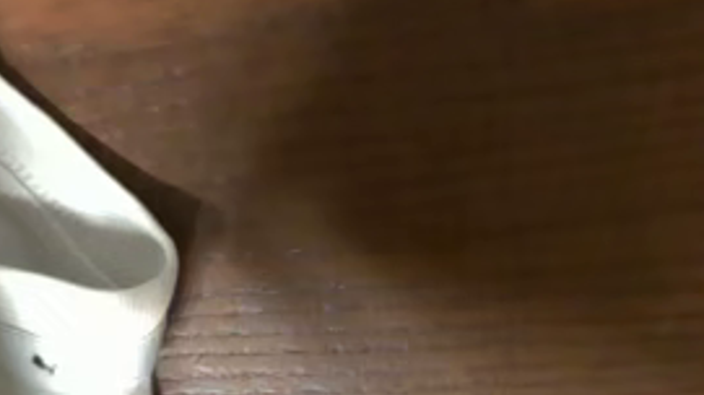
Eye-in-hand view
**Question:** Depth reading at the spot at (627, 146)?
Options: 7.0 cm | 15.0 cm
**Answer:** 15.0 cm

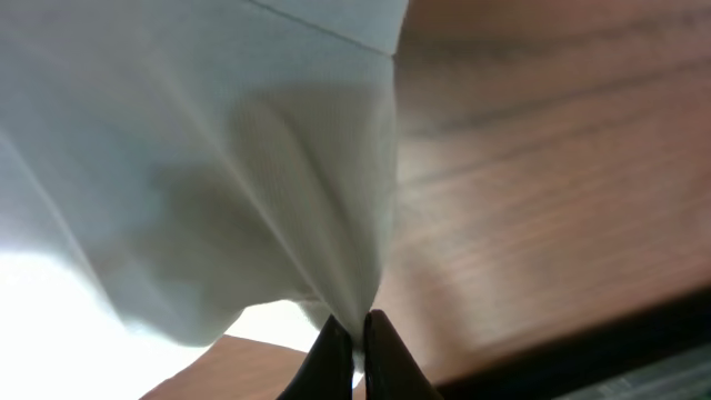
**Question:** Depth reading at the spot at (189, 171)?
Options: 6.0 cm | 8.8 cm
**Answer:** 8.8 cm

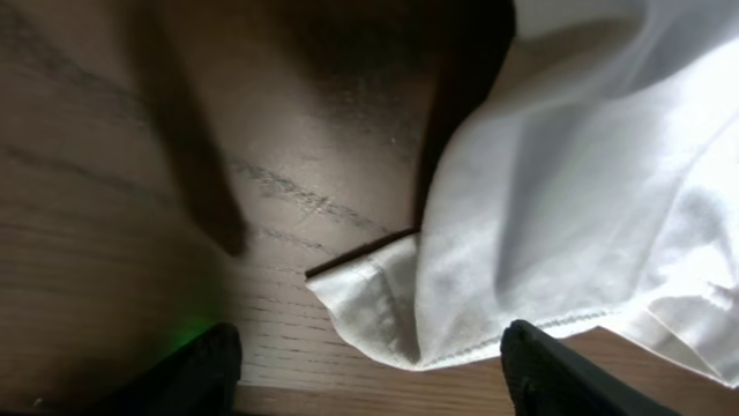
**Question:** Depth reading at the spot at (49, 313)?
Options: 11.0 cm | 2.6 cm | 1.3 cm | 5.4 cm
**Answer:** 11.0 cm

